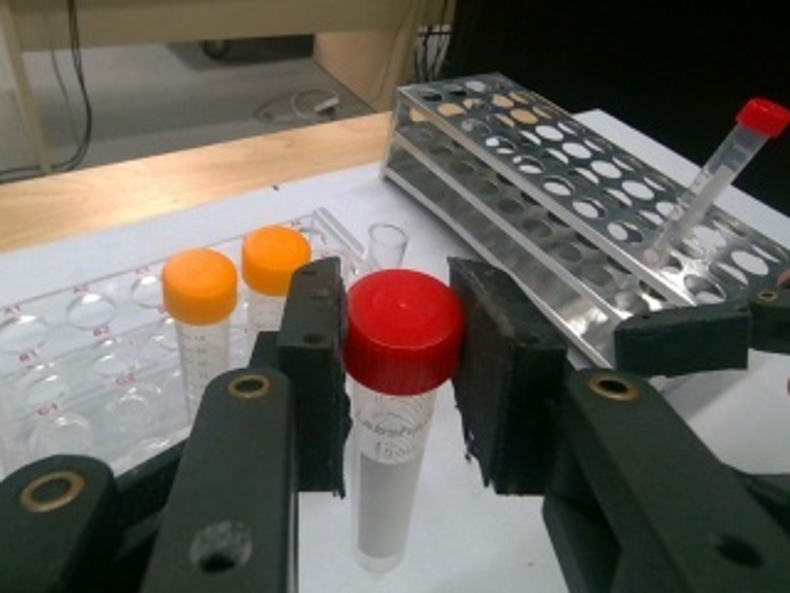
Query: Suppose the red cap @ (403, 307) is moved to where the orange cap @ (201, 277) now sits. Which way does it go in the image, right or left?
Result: Left.
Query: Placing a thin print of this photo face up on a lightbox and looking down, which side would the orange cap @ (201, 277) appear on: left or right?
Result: Left.
